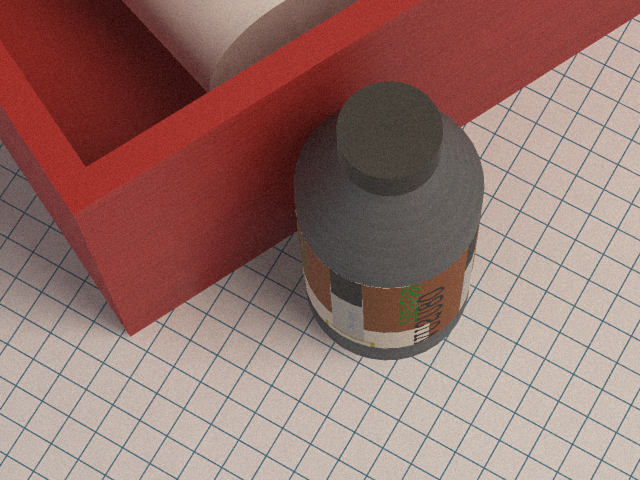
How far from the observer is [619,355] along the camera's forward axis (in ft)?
1.949

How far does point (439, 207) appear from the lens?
500 mm

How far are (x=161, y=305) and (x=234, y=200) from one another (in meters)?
0.061

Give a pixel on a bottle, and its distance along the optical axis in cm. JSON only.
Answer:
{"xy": [388, 221], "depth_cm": 49.7}

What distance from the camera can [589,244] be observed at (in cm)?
60.8

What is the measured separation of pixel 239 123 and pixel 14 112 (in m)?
0.066

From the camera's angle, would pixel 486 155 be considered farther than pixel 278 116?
Yes

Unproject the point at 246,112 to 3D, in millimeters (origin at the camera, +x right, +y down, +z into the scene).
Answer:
(-22, -37, 502)

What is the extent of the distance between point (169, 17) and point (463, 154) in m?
0.123

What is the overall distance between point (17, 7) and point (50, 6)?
0.041 ft

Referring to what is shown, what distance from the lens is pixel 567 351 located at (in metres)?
0.595

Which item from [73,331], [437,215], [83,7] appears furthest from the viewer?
[83,7]

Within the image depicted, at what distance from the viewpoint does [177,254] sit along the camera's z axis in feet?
1.848

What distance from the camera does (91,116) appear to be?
0.629 meters

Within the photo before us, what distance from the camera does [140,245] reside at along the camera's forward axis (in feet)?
1.766

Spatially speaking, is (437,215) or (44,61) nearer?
(437,215)

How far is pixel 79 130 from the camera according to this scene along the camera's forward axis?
62.7cm

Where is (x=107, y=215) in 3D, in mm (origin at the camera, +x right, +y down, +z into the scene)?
(-62, -7, 504)
